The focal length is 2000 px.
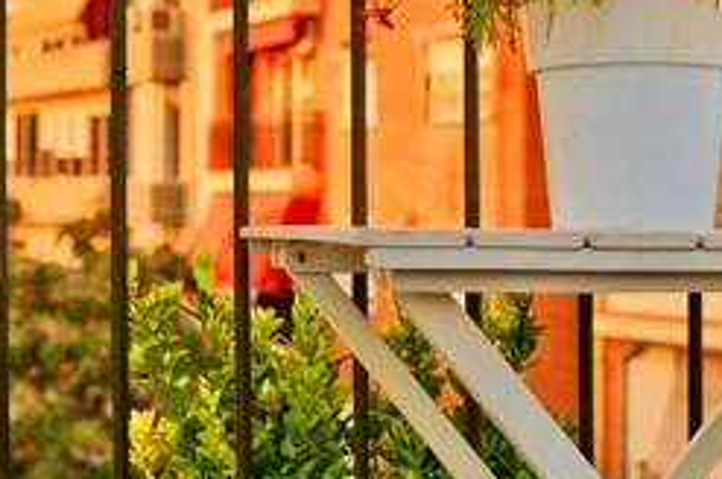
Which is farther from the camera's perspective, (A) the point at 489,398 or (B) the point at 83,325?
(B) the point at 83,325

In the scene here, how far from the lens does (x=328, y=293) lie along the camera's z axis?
2.03 m

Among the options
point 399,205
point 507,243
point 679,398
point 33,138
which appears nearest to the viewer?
point 507,243

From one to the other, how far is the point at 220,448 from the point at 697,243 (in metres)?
1.11

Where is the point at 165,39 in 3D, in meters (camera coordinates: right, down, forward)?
(-1.87, -1.91, 19.10)

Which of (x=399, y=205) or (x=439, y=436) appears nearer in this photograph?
(x=439, y=436)

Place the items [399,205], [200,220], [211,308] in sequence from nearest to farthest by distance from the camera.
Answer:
[211,308]
[399,205]
[200,220]

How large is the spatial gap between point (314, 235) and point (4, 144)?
1.98 ft

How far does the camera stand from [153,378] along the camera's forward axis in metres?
2.74

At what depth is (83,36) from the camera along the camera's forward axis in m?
21.8

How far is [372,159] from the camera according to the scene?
15.4m

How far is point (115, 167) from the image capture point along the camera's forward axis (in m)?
2.29

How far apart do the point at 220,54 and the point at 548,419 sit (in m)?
17.0

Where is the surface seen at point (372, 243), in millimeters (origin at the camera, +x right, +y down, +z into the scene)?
(10, 4, 1686)

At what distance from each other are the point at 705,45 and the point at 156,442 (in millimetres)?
1146

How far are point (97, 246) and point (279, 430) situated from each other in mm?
13795

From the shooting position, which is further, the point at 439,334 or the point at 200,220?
the point at 200,220

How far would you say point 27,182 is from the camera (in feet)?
75.3

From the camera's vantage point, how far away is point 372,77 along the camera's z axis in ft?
50.3

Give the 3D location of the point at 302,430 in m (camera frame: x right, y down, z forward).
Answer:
(-0.08, 0.25, 2.65)

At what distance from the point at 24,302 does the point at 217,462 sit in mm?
12432

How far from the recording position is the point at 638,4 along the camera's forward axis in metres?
1.84

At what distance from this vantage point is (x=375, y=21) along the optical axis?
212 cm
